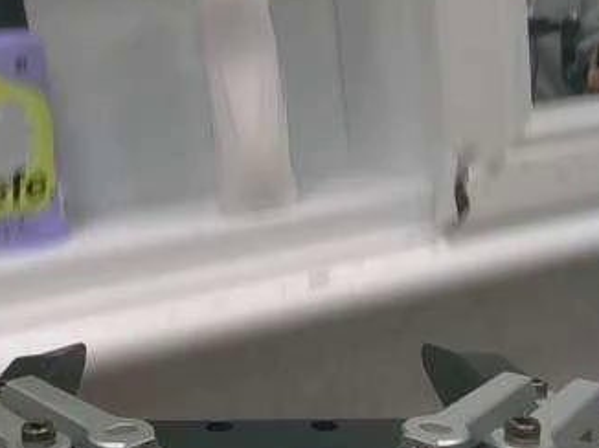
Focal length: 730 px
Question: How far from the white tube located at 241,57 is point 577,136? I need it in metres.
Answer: Looks like 0.167 m.

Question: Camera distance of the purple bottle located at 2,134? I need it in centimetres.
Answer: Close to 29.3 cm.

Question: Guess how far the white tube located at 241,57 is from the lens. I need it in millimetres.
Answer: Close to 325 mm.

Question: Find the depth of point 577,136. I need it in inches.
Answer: Its depth is about 14.3 in.

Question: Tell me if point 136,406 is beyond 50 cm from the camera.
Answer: No.

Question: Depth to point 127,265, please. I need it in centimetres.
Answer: Approximately 30.8 cm.

